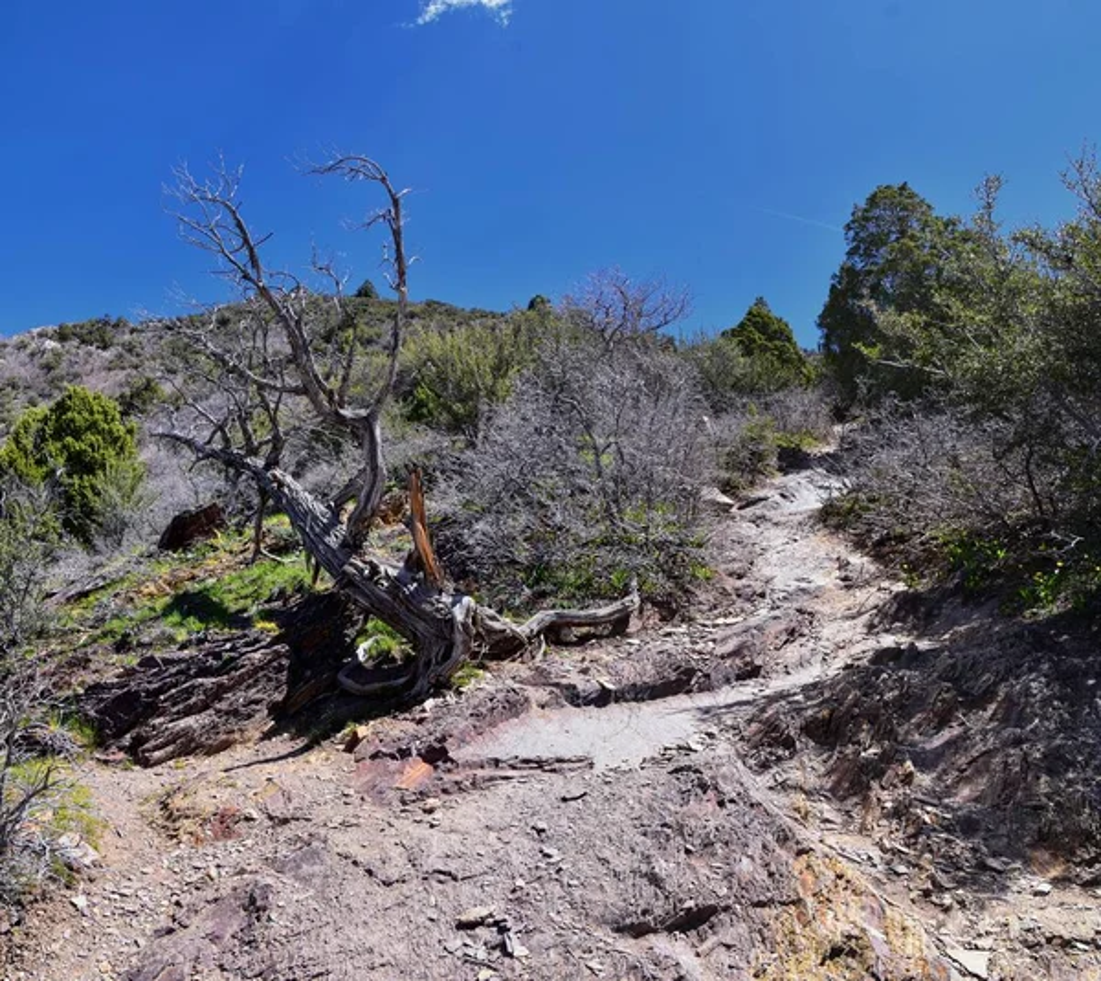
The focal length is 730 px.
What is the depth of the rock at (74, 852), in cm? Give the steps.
Edges: (60, 836), (91, 866)
True size ~ 19.8 cm
Apparent size = sqrt((91 - 60)**2 + (866 - 836)**2) = 43 px
Distance from the camera = focal length * true size / apparent size = 730 * 19.8 / 43 = 336.1 cm
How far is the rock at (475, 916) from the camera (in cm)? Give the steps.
Edges: (455, 925), (495, 912)
True size ~ 16.4 cm
Apparent size = sqrt((495 - 455)**2 + (925 - 912)**2) = 42 px
Distance from the camera = focal length * true size / apparent size = 730 * 16.4 / 42 = 285.0 cm
